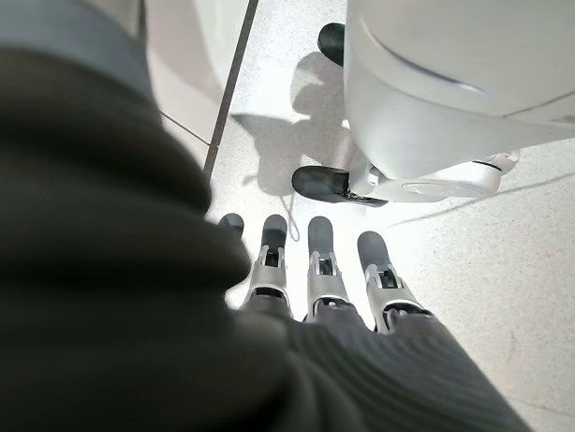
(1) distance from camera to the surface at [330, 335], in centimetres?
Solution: 7 centimetres.
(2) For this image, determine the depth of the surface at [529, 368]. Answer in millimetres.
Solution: 504 millimetres.
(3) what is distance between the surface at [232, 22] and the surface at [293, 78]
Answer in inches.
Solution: 6 inches.
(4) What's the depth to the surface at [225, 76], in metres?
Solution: 0.46 metres.
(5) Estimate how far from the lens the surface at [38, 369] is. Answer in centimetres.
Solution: 4 centimetres.
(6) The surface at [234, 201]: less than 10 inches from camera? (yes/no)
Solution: No.
